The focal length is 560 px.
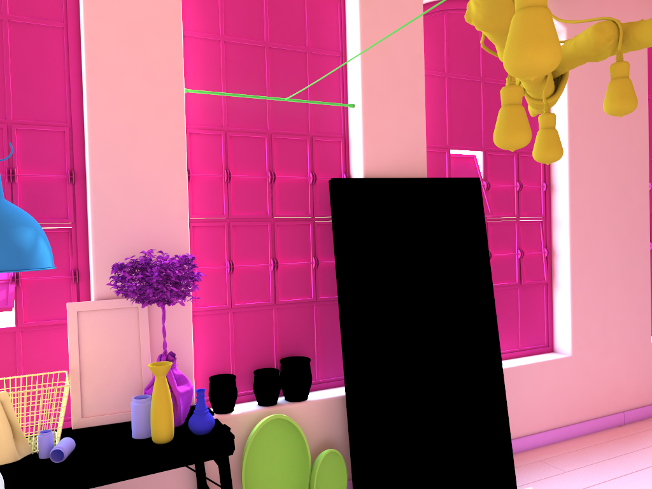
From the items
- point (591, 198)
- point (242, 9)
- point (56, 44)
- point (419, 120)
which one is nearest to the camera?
point (56, 44)

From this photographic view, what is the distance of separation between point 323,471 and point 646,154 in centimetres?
418

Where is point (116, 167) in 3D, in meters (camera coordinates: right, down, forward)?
(-1.19, -0.47, 3.21)

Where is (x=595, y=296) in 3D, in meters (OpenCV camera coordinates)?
(2.39, 0.40, 5.02)

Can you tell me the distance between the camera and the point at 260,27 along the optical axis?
3.82 metres

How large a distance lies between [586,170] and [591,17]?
1347 millimetres

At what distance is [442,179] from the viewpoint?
4.05 meters

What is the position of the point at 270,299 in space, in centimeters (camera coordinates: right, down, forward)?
(-38, 33, 387)

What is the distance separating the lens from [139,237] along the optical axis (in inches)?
129

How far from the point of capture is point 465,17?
1473 millimetres

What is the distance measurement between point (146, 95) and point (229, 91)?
0.63 meters

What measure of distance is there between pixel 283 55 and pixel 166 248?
159 centimetres

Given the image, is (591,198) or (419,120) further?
(591,198)

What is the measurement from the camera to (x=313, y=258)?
3.98 metres

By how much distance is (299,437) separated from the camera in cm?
354

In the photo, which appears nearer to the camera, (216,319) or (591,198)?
(216,319)

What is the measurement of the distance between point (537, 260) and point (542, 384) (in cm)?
107

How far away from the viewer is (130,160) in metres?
3.24

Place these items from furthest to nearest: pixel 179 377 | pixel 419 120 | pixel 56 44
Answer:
pixel 419 120, pixel 56 44, pixel 179 377

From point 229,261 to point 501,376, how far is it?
2037 millimetres

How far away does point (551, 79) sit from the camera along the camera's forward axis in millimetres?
2037

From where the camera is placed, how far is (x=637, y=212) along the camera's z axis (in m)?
5.27

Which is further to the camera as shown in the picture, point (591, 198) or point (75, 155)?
point (591, 198)
